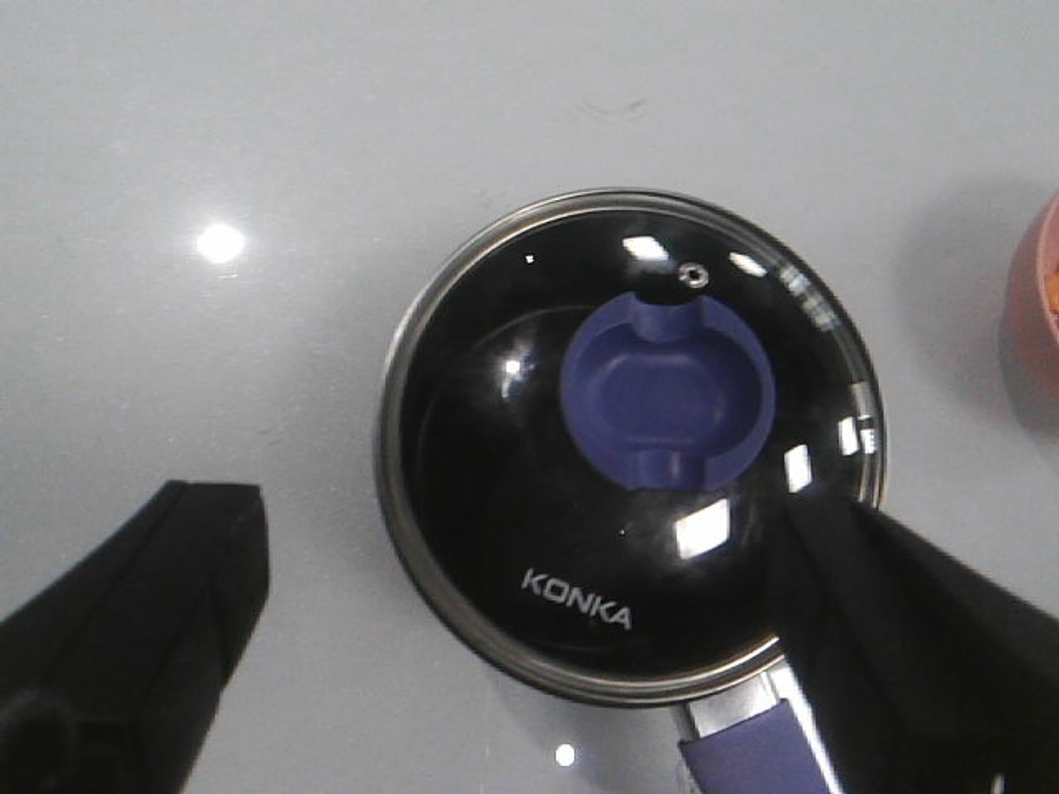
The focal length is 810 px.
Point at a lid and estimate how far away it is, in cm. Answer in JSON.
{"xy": [608, 330], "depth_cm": 23.3}
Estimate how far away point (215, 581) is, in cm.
8.9
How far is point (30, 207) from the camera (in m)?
0.374
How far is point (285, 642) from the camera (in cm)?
33.1
